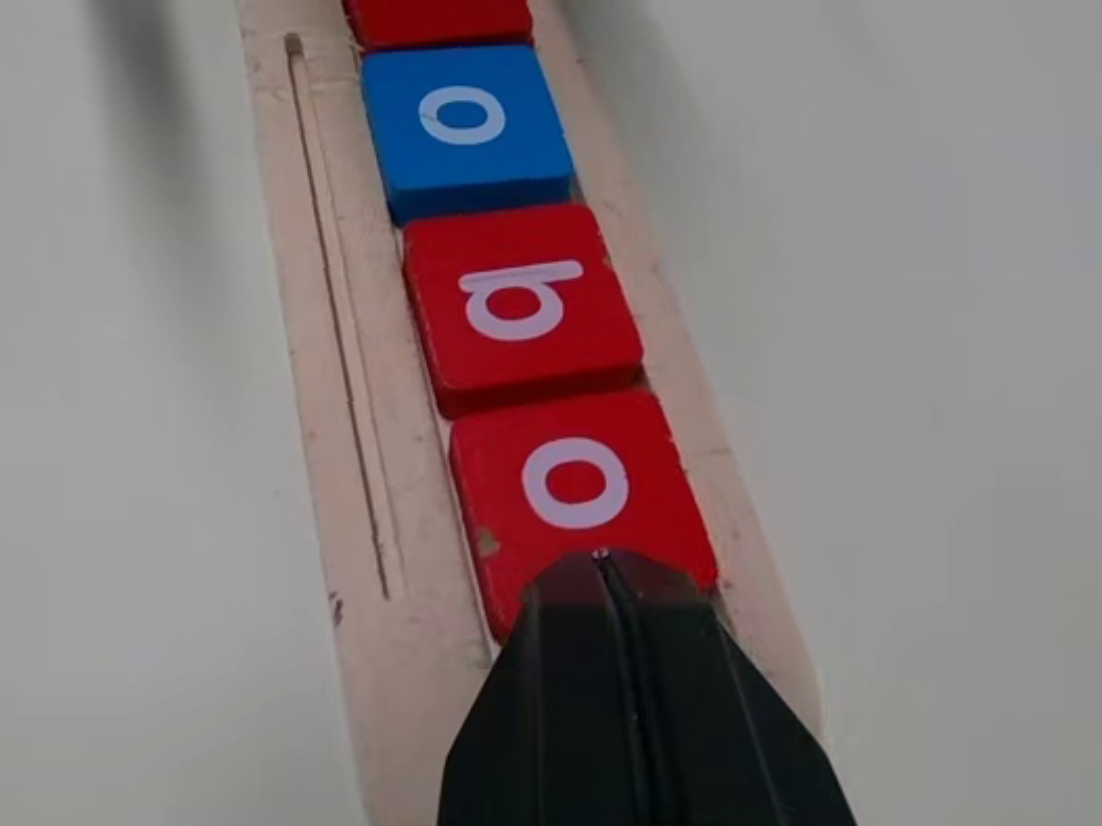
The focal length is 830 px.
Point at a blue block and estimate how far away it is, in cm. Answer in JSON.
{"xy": [467, 126], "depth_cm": 13.9}
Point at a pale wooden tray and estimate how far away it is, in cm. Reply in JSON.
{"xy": [415, 649], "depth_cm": 11.0}
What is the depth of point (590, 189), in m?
0.14
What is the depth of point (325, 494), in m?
0.12
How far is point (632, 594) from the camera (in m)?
0.08
